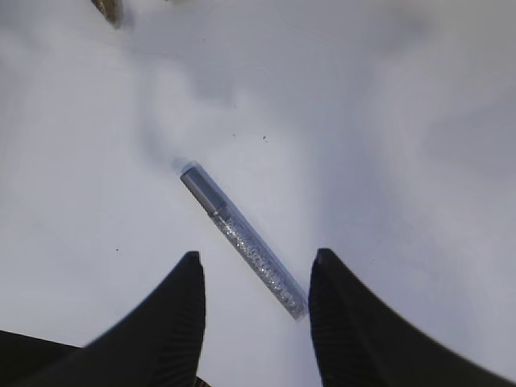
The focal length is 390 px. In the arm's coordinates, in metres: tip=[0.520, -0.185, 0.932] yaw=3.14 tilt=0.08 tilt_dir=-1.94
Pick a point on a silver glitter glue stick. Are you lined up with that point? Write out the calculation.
Silver glitter glue stick: at (243, 237)
Spot straight below the gripper: (245, 144)
Gap right in the picture: about -0.002 m
Gap up in the picture: about -0.057 m
Picture right, in the arm's axes = (cos(yaw), sin(yaw)) = (cos(3.14), sin(3.14)) = (-1.000, 0.002)
Picture up, in the arm's axes = (-sin(yaw), cos(yaw)) = (-0.002, -1.000)
Move = gap right * picture right + gap up * picture up = -0.002 * (-1.000, 0.002) + (-0.057) * (-0.002, -1.000) = (0.002, 0.057) m
New position = tip + move = (0.520, -0.185) + (0.002, 0.057) = (0.522, -0.128) m
Length of the move = sqrt(0.002^2 + 0.057^2) = 0.057 m
Lined up (within 0.02 m)? 0.057 >= 0.02, so no
